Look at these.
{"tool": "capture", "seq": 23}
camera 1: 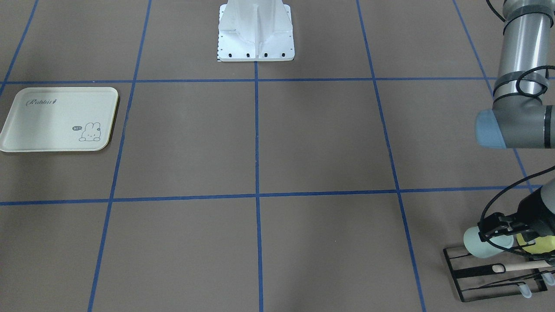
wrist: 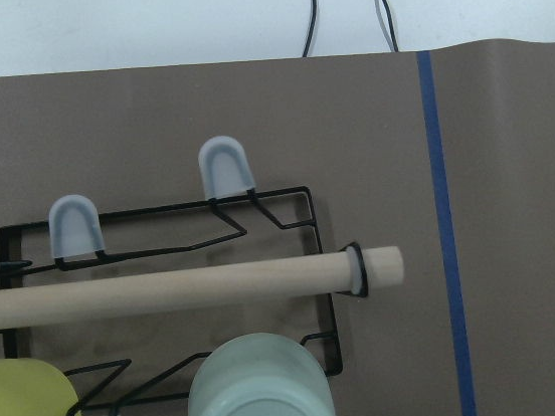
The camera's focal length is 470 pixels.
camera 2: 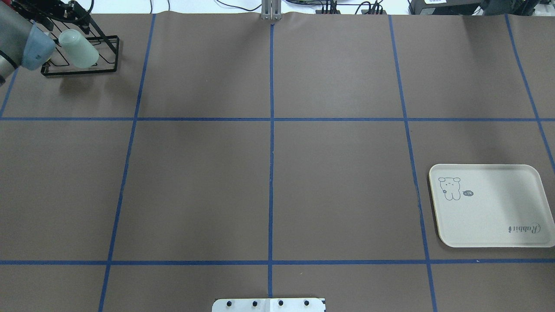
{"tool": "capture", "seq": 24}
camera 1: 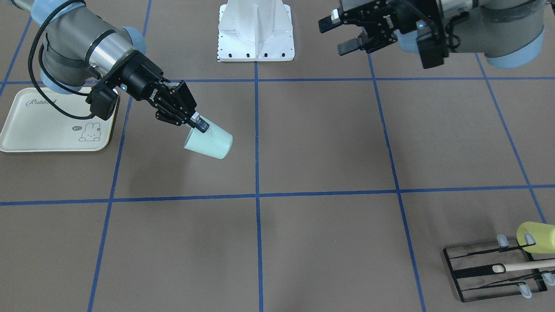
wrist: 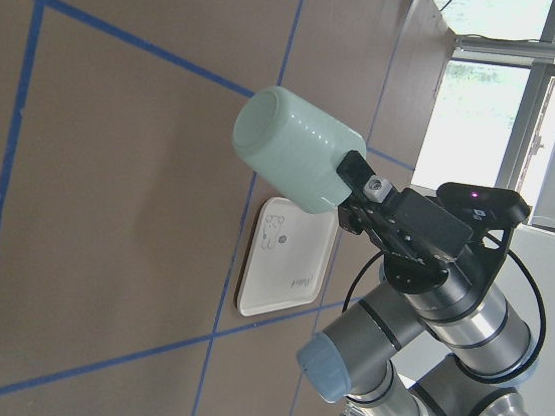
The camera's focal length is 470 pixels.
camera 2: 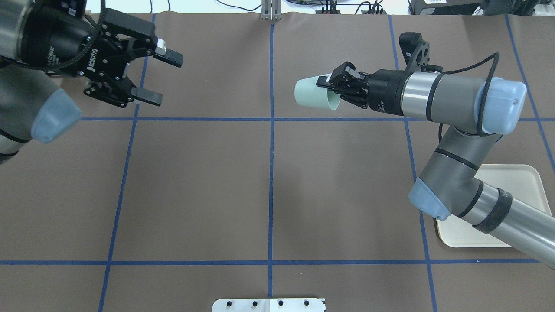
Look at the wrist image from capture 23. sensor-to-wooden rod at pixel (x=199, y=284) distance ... 16 cm.
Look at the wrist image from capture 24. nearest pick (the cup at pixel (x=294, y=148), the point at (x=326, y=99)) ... The cup at pixel (x=294, y=148).
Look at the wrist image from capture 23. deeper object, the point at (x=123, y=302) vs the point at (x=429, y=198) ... The point at (x=429, y=198).
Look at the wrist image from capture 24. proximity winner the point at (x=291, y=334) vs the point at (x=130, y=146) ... The point at (x=130, y=146).
